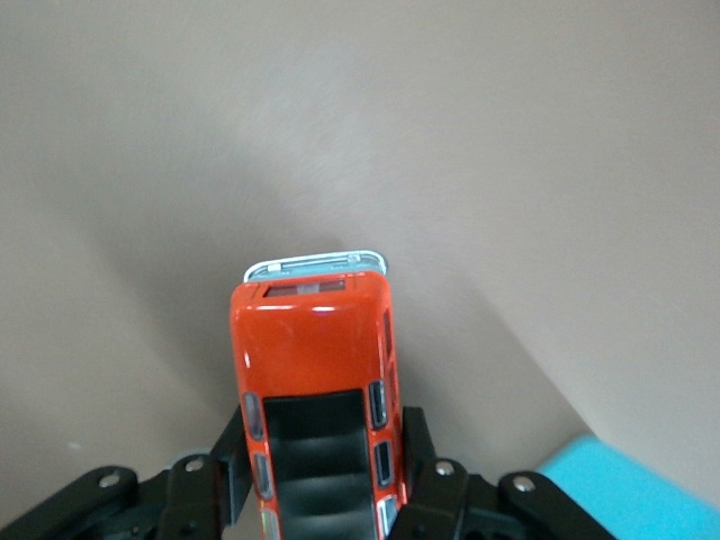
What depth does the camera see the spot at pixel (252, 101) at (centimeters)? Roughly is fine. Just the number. 20
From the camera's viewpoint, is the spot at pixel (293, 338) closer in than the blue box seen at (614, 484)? Yes
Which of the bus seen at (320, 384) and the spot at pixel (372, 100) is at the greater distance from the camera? spot at pixel (372, 100)
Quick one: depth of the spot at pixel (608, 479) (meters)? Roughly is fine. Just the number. 0.20
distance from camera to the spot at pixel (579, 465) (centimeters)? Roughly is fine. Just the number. 21
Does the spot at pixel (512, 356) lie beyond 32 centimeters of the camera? No
